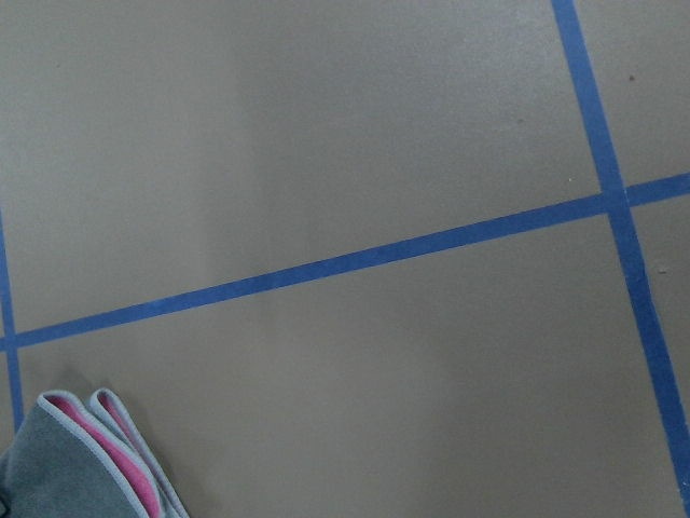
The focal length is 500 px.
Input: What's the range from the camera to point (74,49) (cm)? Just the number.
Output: 35.5
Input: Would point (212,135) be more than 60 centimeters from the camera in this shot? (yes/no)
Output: no
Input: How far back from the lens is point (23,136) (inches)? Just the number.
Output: 14.3
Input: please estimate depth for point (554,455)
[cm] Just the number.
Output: 24.8
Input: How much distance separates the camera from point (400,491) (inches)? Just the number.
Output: 10.6
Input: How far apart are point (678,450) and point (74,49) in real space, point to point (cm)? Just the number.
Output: 44.2
